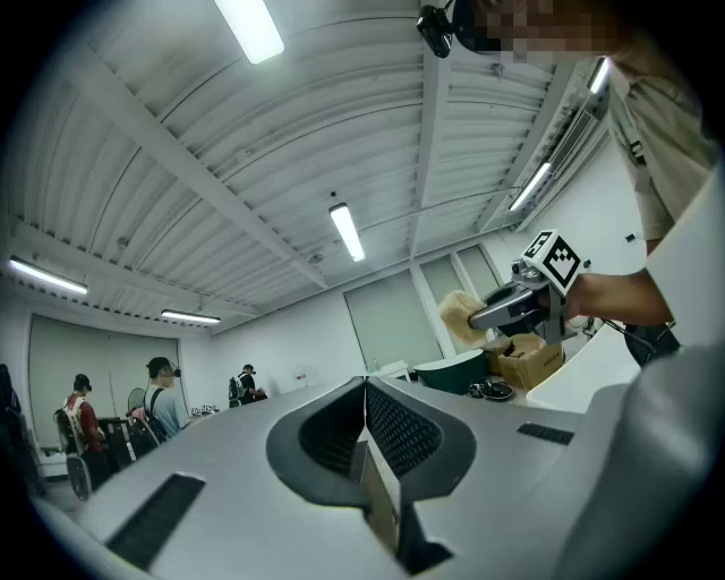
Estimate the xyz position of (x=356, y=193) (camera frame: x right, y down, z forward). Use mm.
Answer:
(-67, -1144, 1839)

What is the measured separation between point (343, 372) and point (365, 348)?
66.7 cm

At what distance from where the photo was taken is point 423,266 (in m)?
3.779

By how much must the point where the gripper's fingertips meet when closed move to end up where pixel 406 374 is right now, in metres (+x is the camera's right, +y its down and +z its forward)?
(0.753, 1.393, 2.627)

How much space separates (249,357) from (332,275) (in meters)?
2.894

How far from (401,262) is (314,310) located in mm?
2270

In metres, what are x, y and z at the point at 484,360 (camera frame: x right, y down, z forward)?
(2.070, 1.188, 2.423)

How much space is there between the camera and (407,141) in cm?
134.7

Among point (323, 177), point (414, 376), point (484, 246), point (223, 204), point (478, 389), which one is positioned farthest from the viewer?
point (484, 246)

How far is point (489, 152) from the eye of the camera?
156.6 centimetres

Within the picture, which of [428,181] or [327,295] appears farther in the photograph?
[327,295]

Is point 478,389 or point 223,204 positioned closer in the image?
point 223,204

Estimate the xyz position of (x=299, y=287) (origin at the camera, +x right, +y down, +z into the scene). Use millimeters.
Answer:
(-1389, -82, 3681)

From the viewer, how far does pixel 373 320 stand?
3.650 metres

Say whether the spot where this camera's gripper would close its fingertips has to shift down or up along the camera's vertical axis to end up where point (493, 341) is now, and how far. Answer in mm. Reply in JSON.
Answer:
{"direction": "down", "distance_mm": 884}

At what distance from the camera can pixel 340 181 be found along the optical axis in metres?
1.626

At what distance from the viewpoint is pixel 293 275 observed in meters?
3.156

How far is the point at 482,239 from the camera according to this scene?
142.13 inches

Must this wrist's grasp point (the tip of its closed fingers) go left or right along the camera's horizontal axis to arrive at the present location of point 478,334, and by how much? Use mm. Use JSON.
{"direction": "right", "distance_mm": 185}

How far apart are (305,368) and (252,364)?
1.485 metres

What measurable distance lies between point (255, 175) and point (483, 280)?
175.16 inches

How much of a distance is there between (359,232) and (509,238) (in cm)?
401.0

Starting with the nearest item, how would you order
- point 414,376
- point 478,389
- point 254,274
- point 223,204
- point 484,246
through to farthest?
point 223,204
point 478,389
point 254,274
point 414,376
point 484,246

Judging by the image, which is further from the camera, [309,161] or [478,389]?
[478,389]

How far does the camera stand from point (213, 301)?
266.0 centimetres

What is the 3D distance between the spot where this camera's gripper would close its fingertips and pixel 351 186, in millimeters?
2029

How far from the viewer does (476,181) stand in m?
2.097
